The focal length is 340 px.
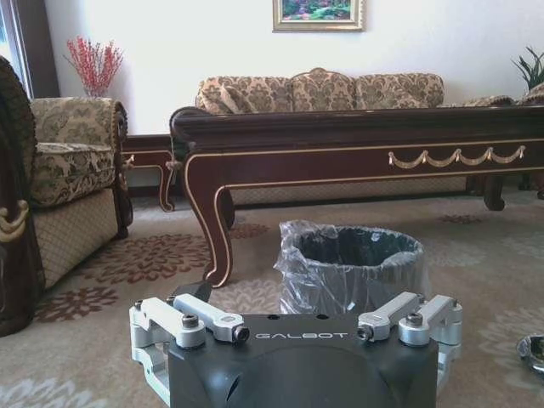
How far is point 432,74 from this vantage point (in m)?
2.785

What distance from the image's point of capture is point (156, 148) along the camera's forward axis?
2108 mm

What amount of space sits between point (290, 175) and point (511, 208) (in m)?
1.561

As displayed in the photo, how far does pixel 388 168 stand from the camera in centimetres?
101.0

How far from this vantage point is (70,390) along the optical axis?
23.85 inches

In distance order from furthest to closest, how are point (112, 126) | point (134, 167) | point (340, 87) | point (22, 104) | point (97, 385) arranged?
point (340, 87) → point (134, 167) → point (112, 126) → point (22, 104) → point (97, 385)

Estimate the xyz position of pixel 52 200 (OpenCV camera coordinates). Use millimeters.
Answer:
(-632, -24, 953)

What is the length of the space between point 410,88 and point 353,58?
1.935 ft

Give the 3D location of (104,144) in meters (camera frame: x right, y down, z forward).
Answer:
(-0.724, -0.277, 1.428)

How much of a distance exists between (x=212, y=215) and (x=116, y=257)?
604 mm

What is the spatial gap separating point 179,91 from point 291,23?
111.0 cm

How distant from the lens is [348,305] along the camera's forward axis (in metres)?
0.467

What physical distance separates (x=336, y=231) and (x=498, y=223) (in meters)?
1.326

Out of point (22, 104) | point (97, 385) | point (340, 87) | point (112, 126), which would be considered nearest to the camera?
point (97, 385)

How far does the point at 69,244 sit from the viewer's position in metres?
1.074

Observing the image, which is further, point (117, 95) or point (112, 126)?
point (117, 95)

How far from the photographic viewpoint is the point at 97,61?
262.5 cm

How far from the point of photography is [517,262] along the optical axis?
1110 millimetres

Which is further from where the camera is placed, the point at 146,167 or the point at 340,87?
the point at 340,87

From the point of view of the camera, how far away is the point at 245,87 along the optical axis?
8.492 ft

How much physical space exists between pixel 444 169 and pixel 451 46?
2.609 meters

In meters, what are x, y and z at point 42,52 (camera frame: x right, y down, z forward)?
(-1.727, -1.170, 2.486)

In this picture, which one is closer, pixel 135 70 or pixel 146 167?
pixel 146 167
